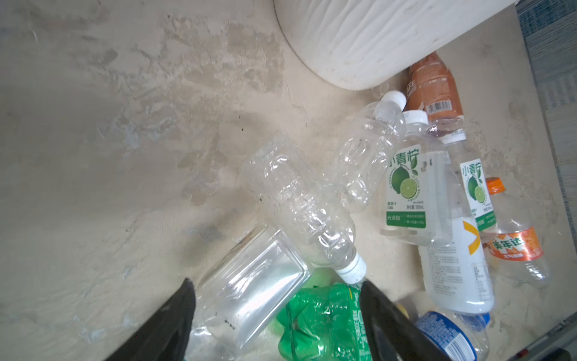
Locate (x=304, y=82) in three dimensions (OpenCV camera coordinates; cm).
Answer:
(3.6, -11.4, 26.9)

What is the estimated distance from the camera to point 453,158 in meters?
0.296

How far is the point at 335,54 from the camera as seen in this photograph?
23.7 cm

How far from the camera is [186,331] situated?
0.085 meters

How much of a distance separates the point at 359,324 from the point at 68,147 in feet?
1.030

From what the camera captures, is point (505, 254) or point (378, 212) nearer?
point (378, 212)

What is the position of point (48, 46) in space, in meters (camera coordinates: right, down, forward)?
(-0.208, -0.109, 0.183)

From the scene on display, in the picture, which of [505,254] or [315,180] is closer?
[315,180]

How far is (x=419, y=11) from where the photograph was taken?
0.554 ft

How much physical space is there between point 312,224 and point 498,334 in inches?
16.03

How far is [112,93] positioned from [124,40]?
5.5cm

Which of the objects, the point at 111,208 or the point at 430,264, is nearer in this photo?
the point at 111,208

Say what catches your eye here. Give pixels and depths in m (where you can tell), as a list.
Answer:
- clear white-capped bottle (306, 206)
- green bottle (322, 319): 0.188 m
- flat clear bottle (249, 290)

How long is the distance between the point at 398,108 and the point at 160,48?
0.281 m

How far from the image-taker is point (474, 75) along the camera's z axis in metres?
0.409

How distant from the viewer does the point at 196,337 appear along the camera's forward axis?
18.8cm

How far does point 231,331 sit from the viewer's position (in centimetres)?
15.1

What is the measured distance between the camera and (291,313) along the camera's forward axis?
0.192 meters
